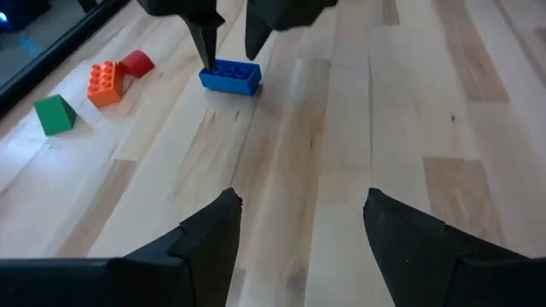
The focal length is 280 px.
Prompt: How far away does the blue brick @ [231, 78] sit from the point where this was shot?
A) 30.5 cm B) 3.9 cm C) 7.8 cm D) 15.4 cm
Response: A

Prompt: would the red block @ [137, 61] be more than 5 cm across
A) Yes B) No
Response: B

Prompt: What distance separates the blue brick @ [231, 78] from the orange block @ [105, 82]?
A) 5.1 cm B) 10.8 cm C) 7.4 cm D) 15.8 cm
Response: D

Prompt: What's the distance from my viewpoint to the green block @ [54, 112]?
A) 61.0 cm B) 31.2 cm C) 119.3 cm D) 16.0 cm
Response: B

